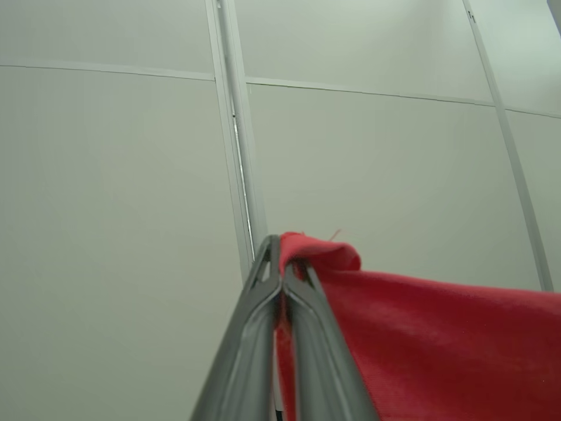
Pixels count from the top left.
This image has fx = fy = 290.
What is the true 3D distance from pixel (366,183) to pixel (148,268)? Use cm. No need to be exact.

54 cm

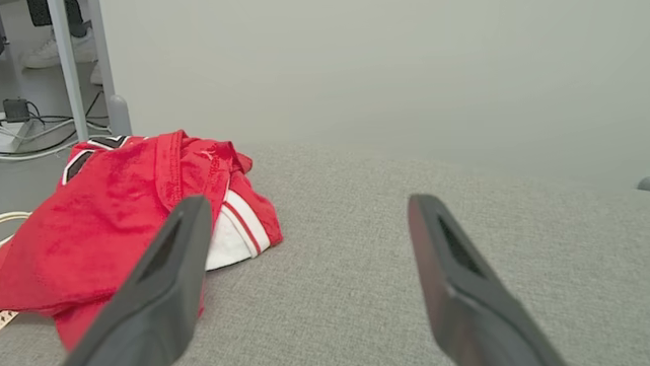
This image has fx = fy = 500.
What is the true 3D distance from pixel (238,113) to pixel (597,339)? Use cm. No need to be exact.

74 cm

